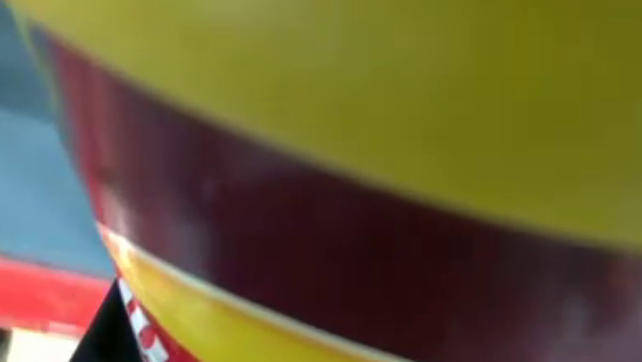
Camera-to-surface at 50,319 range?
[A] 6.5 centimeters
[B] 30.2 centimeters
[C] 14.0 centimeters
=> [B] 30.2 centimeters
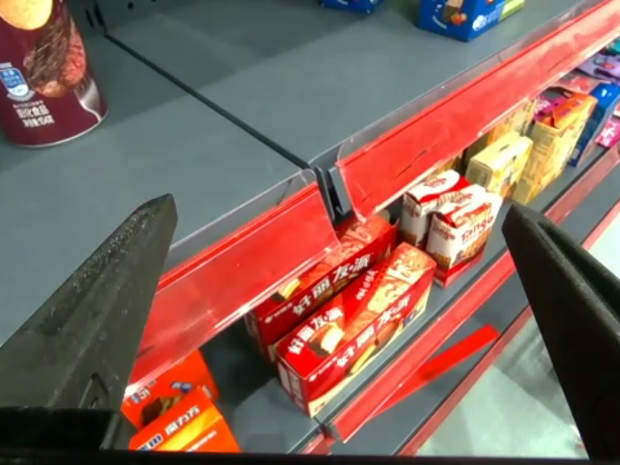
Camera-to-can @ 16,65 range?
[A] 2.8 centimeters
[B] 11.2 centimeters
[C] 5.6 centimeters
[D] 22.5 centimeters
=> [D] 22.5 centimeters
